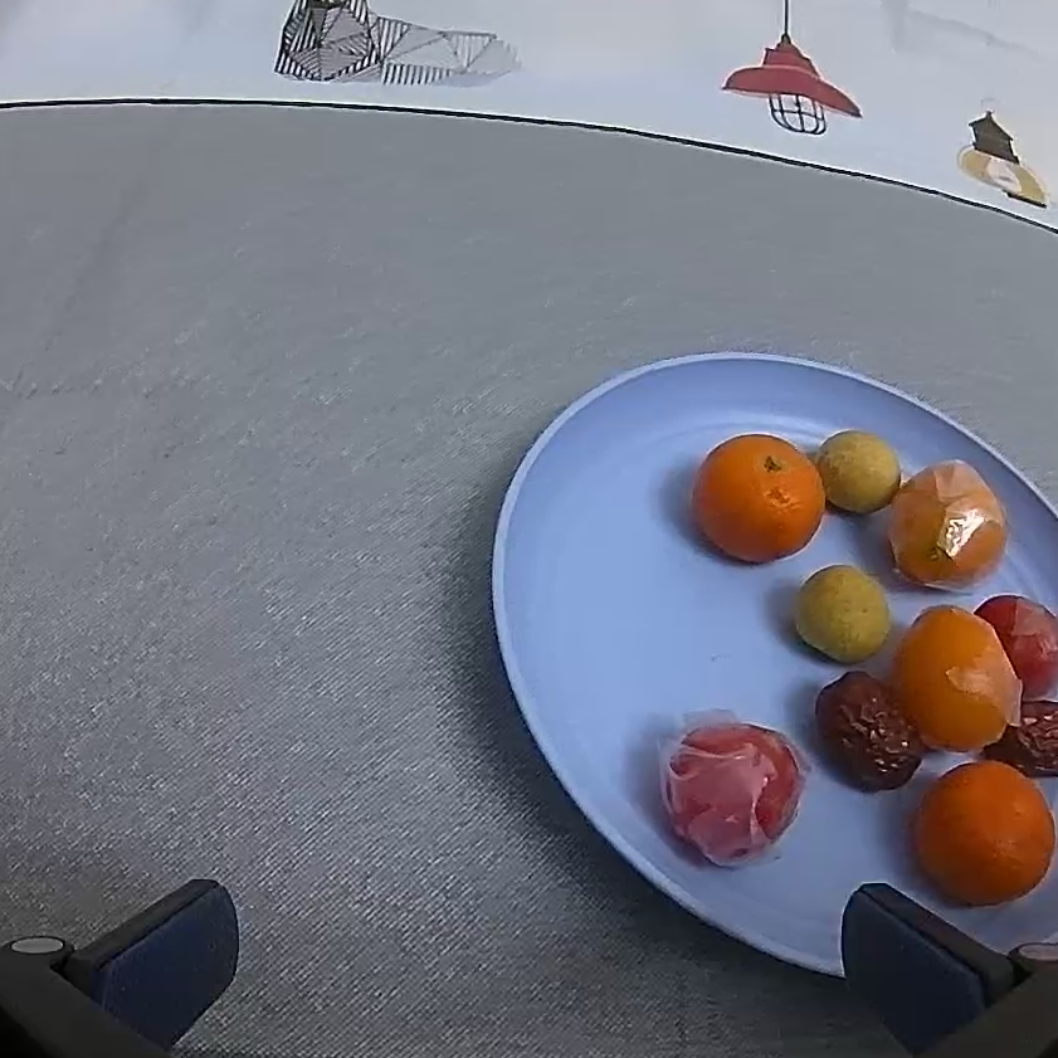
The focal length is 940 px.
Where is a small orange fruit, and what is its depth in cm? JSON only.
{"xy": [759, 496], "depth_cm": 25.1}
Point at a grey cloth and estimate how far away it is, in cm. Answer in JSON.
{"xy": [39, 484], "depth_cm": 24.6}
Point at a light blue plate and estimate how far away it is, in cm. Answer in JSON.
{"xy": [625, 633], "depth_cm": 24.7}
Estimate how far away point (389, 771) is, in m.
0.220
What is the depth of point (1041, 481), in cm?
32.1
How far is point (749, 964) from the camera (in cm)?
20.7
